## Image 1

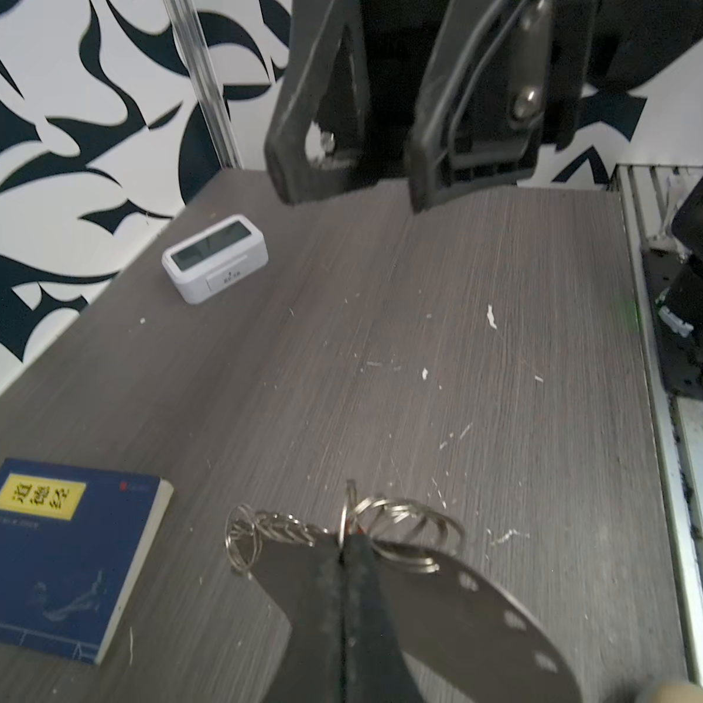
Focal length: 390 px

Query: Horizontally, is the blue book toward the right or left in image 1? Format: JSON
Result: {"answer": "left"}
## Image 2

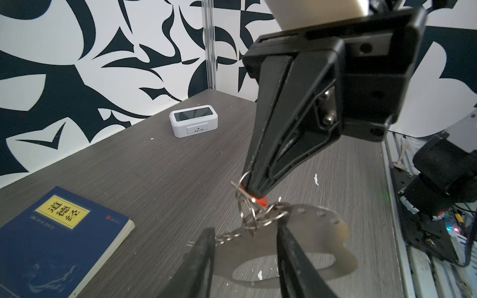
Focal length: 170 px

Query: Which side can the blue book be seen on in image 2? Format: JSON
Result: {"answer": "left"}
